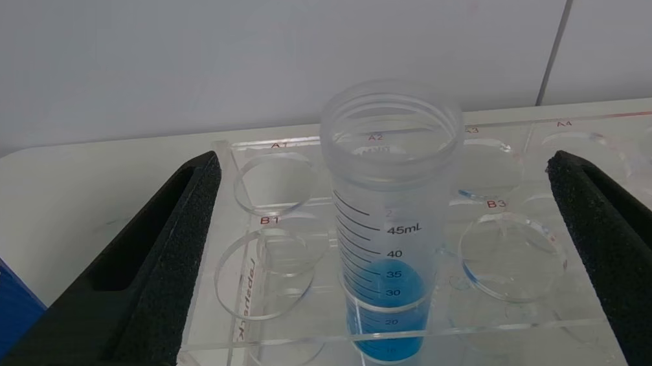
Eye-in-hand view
Q1. Camera-to-spot at (317, 343) range?
A1. Approximately 0.183m

Q2. how far between the spot at (551, 312) and the spot at (488, 324)
A2. Approximately 0.028m

Q3. Is the spot at (320, 322) farther from the camera than the spot at (623, 2)? Reply YES or NO.
A3. NO

Q4. how far away is the spot at (320, 322) from the spot at (634, 66)
A4. Approximately 0.259m

